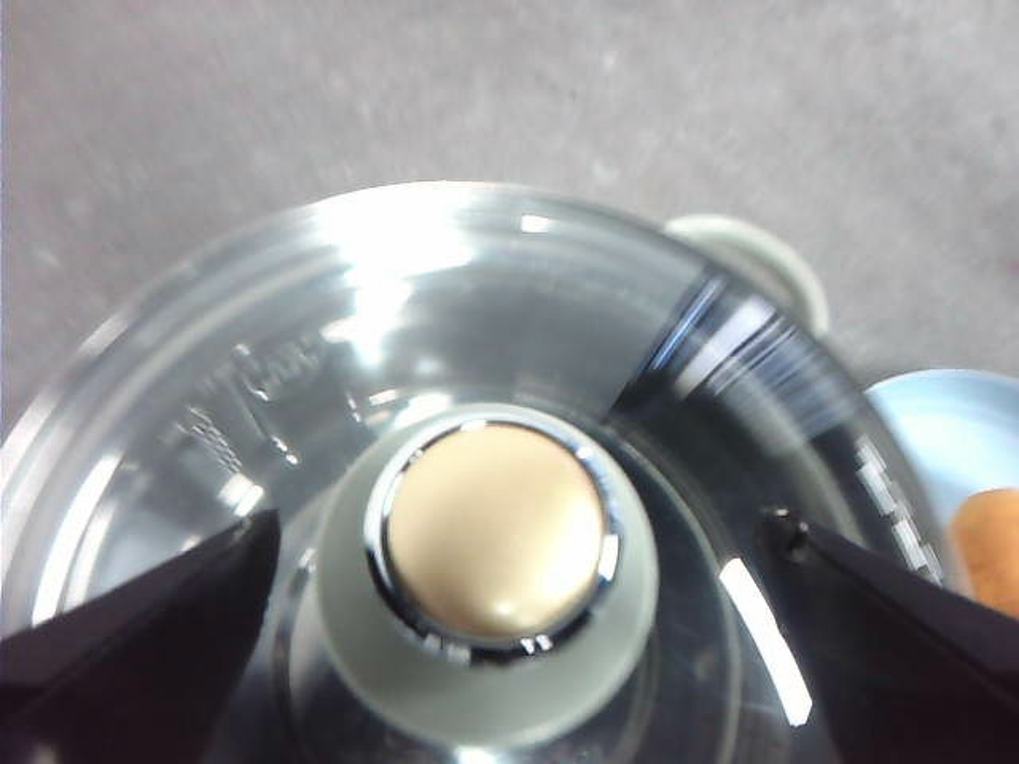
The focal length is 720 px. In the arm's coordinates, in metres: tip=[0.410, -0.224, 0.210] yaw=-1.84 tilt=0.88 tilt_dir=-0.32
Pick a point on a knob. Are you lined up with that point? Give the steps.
Knob: at (494, 557)
Spot straight below the gripper: (520, 529)
Error right in the image ≈ -0.005 m
Error up in the image ≈ -0.005 m
Image right, in the arm's axes = (cos(yaw), sin(yaw)) = (cos(-1.84), sin(-1.84)) = (-0.266, -0.964)
Image up, in the arm's axes = (-sin(yaw), cos(yaw)) = (0.964, -0.266)
Move = error right × image right + error up × image up = -0.005 × (-0.266, -0.964) + (-0.005) × (0.964, -0.266) = (-0.003, 0.006) m
New position = tip + move = (0.410, -0.224) + (-0.003, 0.006) = (0.407, -0.218) m
Length of the move = √((-0.003)² + 0.006²) = 0.007 m
Lined up (within 0.02 m)? 0.007 < 0.02, so yes
